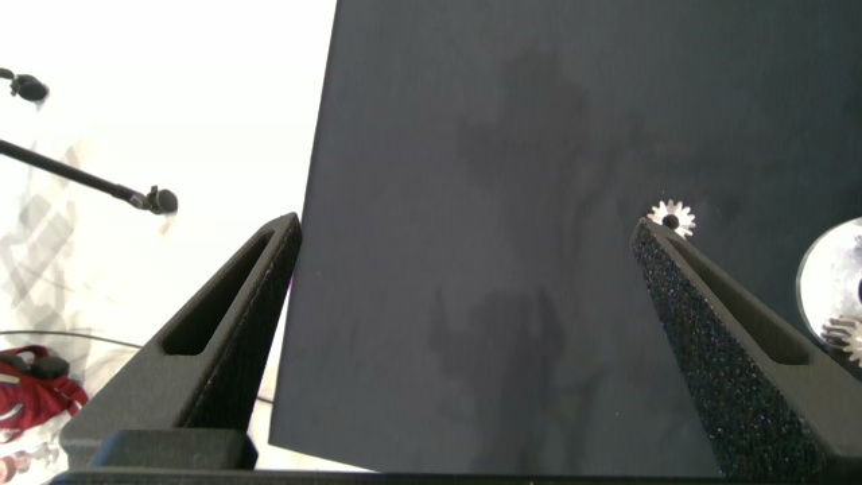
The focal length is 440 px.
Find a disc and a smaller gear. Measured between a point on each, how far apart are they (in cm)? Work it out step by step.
Disc: pixel (830, 268), depth ≈ 39.3 cm
Smaller gear: pixel (671, 214), depth ≈ 40.5 cm
Difference across the image ≈ 14.7 cm
Depth difference = 40.5 - 39.3 = 1.2 cm
Straight-line distance = sqrt(difference across the image^2 + depth difference^2) = sqrt(14.7^2 + 1.2^2) = 14.7 cm
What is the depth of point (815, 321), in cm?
39.1
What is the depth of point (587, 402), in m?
0.427
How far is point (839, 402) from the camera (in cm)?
6.9
